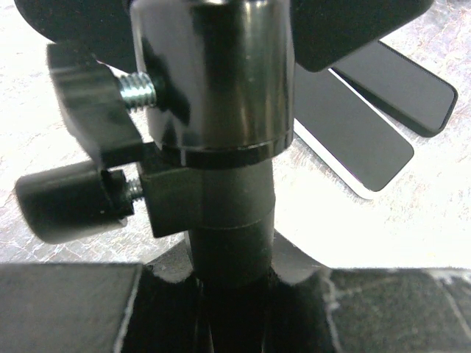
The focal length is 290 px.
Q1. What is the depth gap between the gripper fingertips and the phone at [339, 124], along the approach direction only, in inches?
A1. 4.5 inches

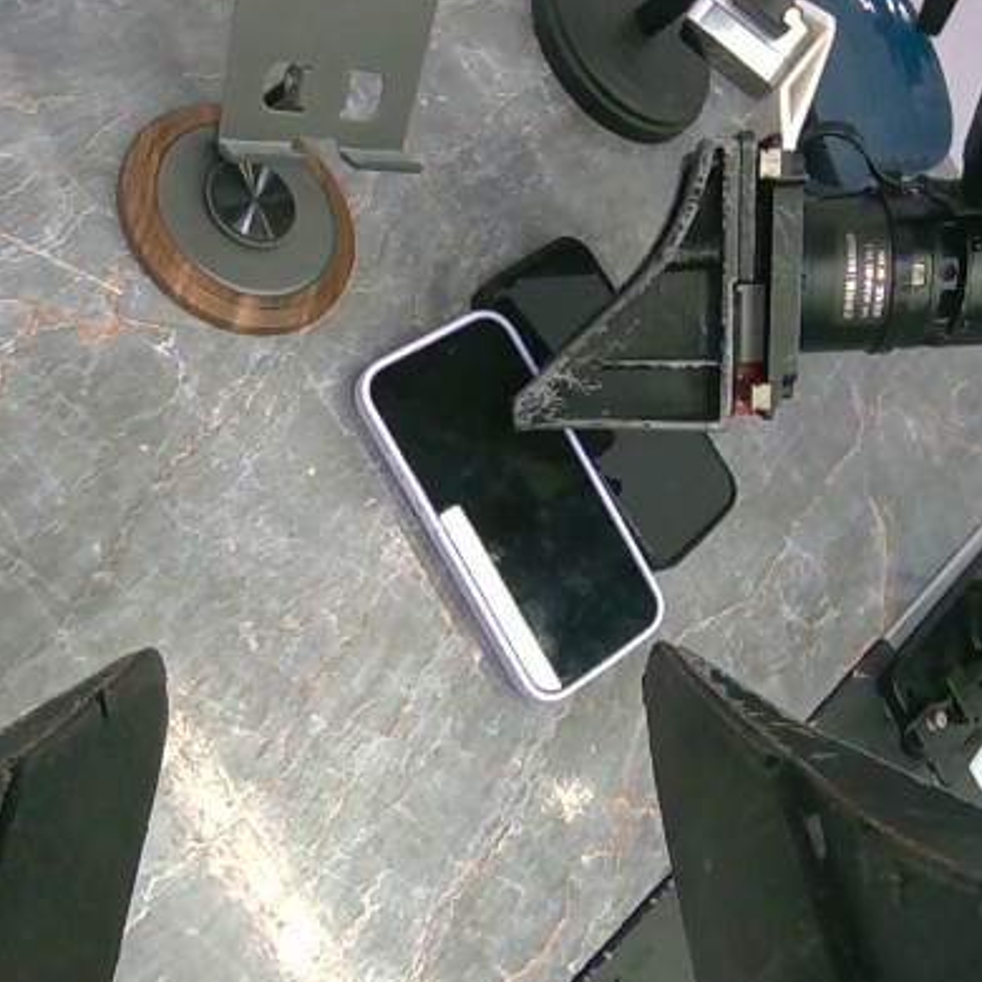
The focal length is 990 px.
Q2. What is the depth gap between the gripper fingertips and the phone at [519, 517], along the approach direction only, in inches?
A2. 7.1 inches

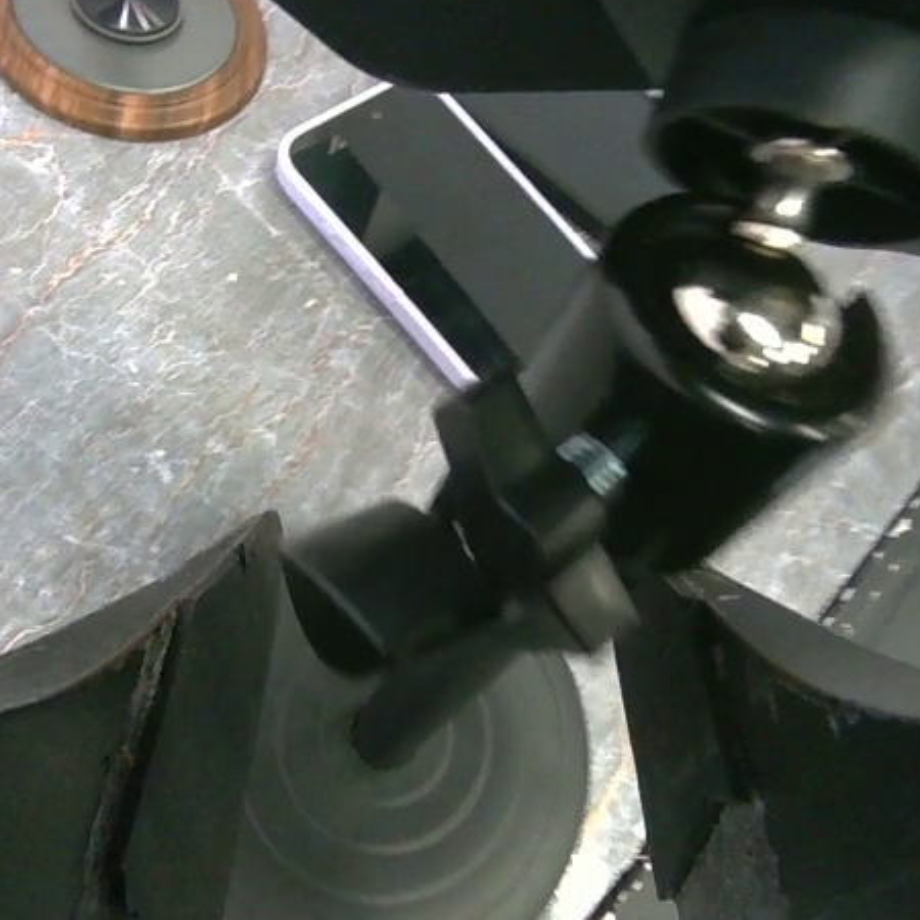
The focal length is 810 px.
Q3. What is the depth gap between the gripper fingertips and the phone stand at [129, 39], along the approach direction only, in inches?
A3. 7.3 inches

